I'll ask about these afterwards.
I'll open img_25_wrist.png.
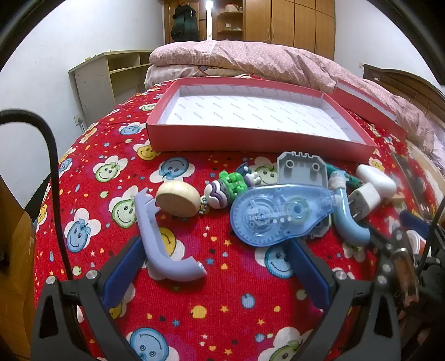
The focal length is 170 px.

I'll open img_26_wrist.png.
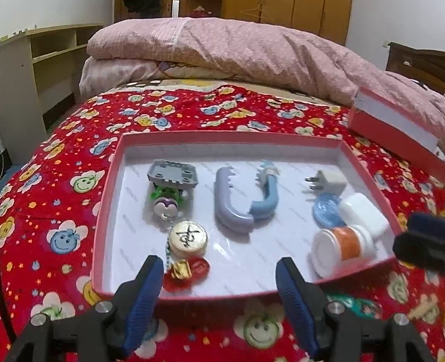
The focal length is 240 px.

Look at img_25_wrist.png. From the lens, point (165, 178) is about fifteen centimetres away.
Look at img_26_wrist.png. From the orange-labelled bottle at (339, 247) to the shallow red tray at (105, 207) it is nineteen centimetres.
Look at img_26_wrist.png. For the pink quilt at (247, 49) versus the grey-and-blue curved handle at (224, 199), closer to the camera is the grey-and-blue curved handle.
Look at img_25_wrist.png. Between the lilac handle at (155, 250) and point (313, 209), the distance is eleven centimetres.
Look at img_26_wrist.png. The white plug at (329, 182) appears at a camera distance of twenty-three centimetres.
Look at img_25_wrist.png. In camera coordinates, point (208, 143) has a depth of fifteen centimetres.
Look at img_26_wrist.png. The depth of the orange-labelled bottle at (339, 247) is sixteen centimetres.
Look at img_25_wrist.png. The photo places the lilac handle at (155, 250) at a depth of nine centimetres.
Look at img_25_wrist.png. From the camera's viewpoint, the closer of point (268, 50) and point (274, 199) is point (274, 199).
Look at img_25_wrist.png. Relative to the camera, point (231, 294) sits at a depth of nine centimetres.
